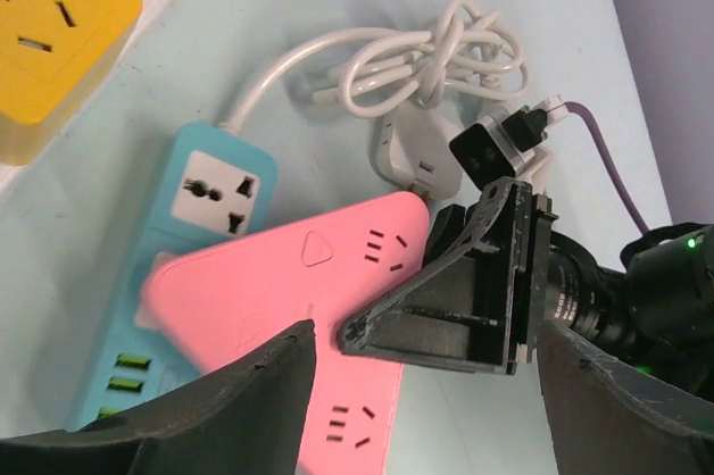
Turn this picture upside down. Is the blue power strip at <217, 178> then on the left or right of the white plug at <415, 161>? Right.
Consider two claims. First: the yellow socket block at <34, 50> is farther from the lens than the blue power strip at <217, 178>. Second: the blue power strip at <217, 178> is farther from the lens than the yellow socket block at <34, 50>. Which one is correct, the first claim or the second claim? The second claim.
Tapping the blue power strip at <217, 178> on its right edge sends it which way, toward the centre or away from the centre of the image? Away from the centre.
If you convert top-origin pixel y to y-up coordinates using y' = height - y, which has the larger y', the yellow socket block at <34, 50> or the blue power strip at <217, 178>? The yellow socket block.
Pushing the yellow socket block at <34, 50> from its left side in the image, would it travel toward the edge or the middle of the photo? The middle.
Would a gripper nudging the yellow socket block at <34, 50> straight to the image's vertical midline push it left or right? Right.
